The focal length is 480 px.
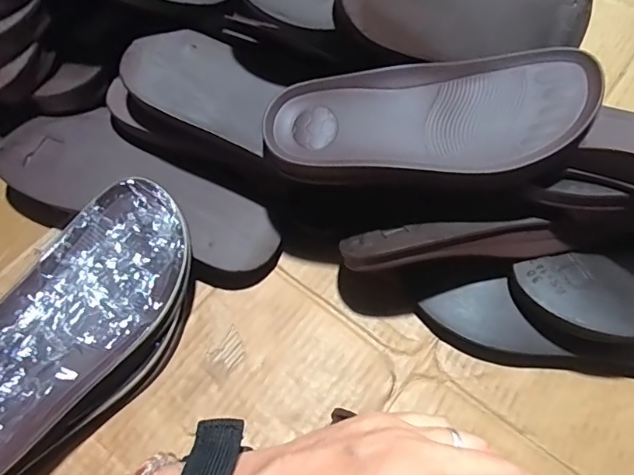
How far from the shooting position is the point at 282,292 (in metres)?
0.349

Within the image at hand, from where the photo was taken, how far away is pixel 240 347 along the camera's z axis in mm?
330

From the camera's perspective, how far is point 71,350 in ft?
0.943

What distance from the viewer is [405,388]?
315mm

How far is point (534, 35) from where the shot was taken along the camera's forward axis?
1.092ft

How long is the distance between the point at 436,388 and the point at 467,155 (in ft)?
0.498

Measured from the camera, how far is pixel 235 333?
13.17 inches

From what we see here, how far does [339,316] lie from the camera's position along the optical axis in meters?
0.337

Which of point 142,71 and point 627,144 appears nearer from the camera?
point 627,144

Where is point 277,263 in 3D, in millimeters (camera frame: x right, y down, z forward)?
(-29, 19, 359)

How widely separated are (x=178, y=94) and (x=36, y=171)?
12.0cm

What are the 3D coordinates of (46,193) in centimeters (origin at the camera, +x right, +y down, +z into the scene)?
(-19.3, -3.1, 35.4)

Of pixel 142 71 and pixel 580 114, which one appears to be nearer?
pixel 580 114

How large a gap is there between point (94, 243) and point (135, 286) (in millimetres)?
40

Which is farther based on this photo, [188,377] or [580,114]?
[188,377]

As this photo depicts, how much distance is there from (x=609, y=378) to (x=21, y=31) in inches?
18.28

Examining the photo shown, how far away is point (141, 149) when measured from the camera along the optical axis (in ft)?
1.185

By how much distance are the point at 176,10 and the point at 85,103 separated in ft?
0.314

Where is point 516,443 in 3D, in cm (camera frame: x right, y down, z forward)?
(12.4, 12.8, 29.5)

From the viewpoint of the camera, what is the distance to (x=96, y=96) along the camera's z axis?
363 mm

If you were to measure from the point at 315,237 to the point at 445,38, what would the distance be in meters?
0.160
